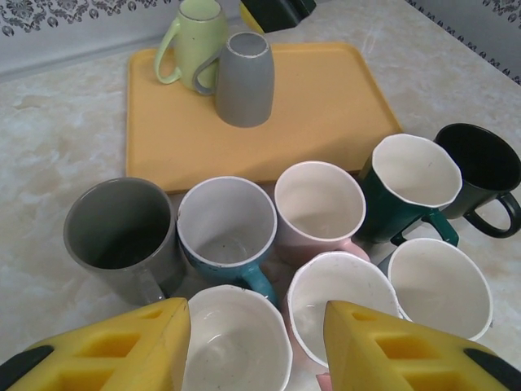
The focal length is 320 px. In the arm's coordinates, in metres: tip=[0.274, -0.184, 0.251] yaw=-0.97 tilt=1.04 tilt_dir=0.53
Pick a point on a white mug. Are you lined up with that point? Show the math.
White mug: pixel (239, 348)
Going straight down, the gripper lands at: (228, 376)
Gap right in the picture ≈ 0.009 m
Gap up in the picture ≈ 0.024 m
Picture right, in the arm's axes = (cos(yaw), sin(yaw)) = (cos(-0.97), sin(-0.97)) = (0.565, -0.825)
Picture up, in the arm's axes = (-sin(yaw), cos(yaw)) = (0.825, 0.565)
Move = gap right × picture right + gap up × picture up = 0.009 × (0.565, -0.825) + 0.024 × (0.825, 0.565) = (0.025, 0.006) m
Goal = tip + move = (0.274, -0.184) + (0.025, 0.006) = (0.299, -0.178) m
Length of the move = √(0.025² + 0.006²) = 0.026 m
Lined up (within 0.02 m)? 0.026 ≥ 0.02, so no
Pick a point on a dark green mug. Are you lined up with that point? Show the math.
Dark green mug: pixel (409, 178)
Going straight down, the gripper lands at: (228, 376)
Gap right in the picture ≈ 0.180 m
Gap up in the picture ≈ 0.181 m
Picture right, in the arm's axes = (cos(yaw), sin(yaw)) = (cos(-0.97), sin(-0.97)) = (0.565, -0.825)
Picture up, in the arm's axes = (-sin(yaw), cos(yaw)) = (0.825, 0.565)
Move = gap right × picture right + gap up × picture up = 0.180 × (0.565, -0.825) + 0.181 × (0.825, 0.565) = (0.251, -0.046) m
Goal = tip + move = (0.274, -0.184) + (0.251, -0.046) = (0.525, -0.230) m
Length of the move = √(0.251² + (-0.046)²) = 0.255 m
Lined up (within 0.02 m)? 0.255 ≥ 0.02, so no
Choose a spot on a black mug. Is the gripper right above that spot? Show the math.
Black mug: pixel (489, 163)
Going straight down, the gripper lands at: (228, 376)
Gap right in the picture ≈ 0.274 m
Gap up in the picture ≈ 0.201 m
Picture right, in the arm's axes = (cos(yaw), sin(yaw)) = (cos(-0.97), sin(-0.97)) = (0.565, -0.825)
Picture up, in the arm's axes = (-sin(yaw), cos(yaw)) = (0.825, 0.565)
Move = gap right × picture right + gap up × picture up = 0.274 × (0.565, -0.825) + 0.201 × (0.825, 0.565) = (0.321, -0.112) m
Goal = tip + move = (0.274, -0.184) + (0.321, -0.112) = (0.595, -0.296) m
Length of the move = √(0.321² + (-0.112)²) = 0.340 m
Lined up (within 0.02 m)? 0.340 ≥ 0.02, so no
